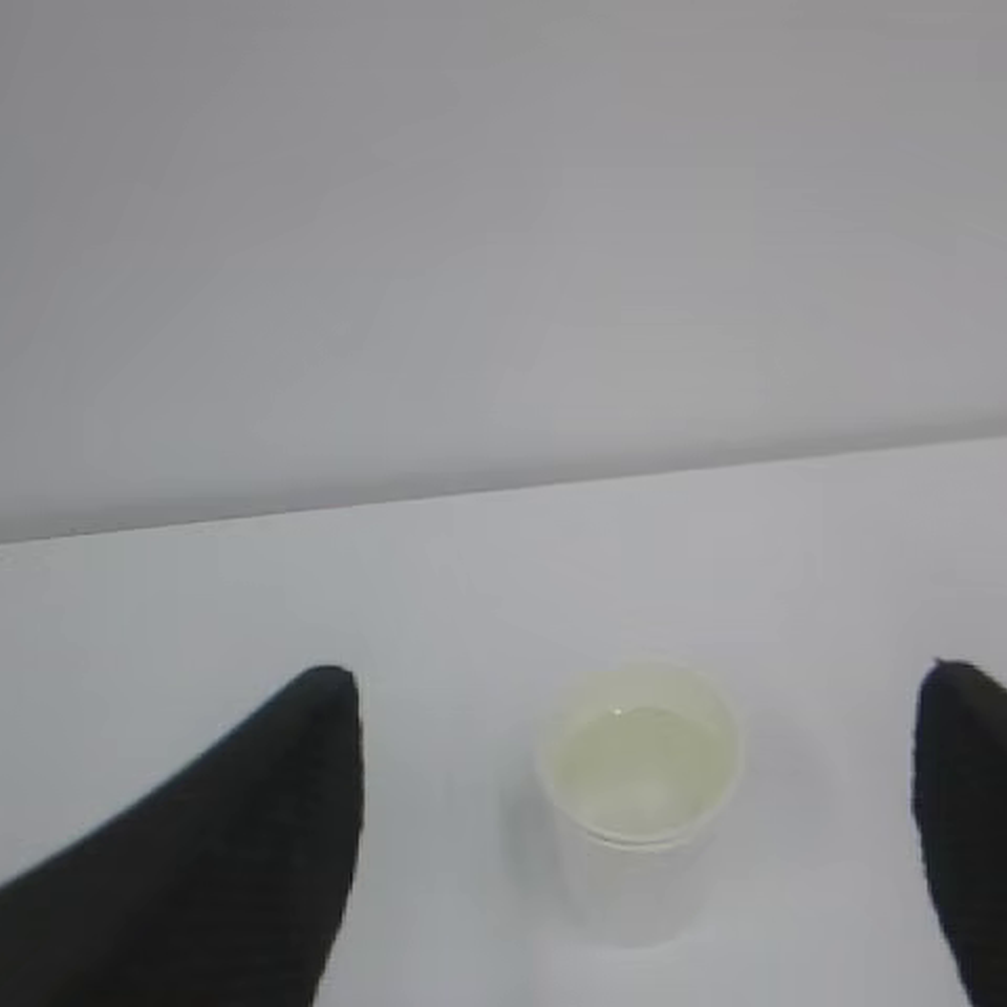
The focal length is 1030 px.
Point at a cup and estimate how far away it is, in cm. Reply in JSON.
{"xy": [643, 745], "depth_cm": 38.8}
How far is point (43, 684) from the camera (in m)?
0.48
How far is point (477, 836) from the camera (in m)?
0.42
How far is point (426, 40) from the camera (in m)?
0.45
